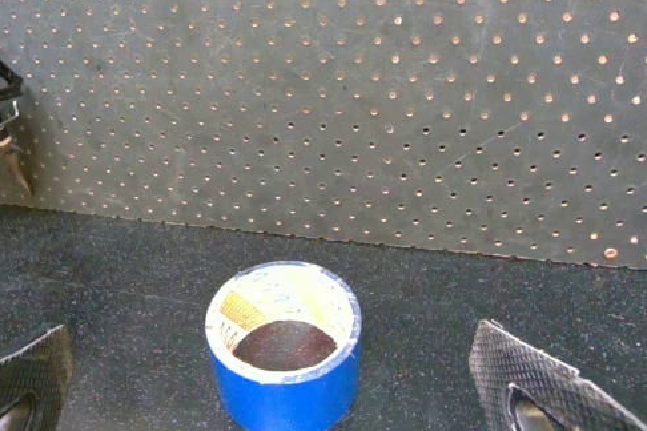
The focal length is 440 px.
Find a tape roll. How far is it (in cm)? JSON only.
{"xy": [284, 291], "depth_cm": 29.2}
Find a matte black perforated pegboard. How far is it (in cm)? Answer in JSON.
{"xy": [447, 105], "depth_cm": 31.6}
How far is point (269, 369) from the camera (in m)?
0.276
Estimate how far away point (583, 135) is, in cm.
30.1
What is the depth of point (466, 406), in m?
0.247
